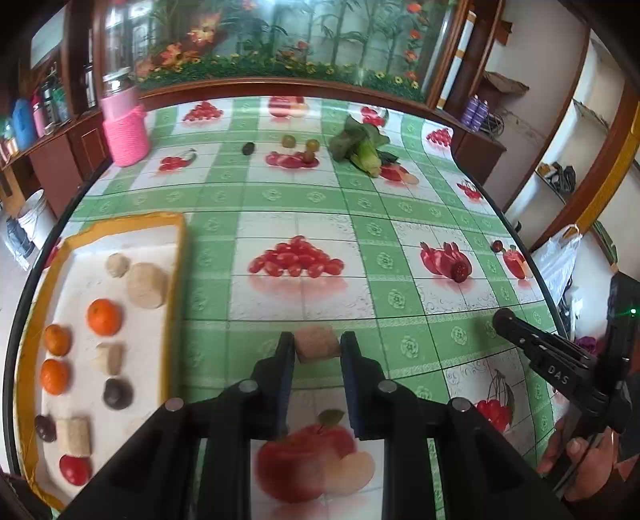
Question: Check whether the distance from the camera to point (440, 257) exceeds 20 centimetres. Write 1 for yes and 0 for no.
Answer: 1

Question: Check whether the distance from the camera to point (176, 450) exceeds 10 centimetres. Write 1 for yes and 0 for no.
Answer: 0

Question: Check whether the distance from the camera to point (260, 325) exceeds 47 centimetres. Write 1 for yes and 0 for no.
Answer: 0

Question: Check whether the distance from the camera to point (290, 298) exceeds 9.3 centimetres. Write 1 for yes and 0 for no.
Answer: 1

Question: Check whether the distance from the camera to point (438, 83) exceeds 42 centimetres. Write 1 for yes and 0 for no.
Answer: 1

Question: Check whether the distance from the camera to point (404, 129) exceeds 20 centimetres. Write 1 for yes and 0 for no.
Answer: 1

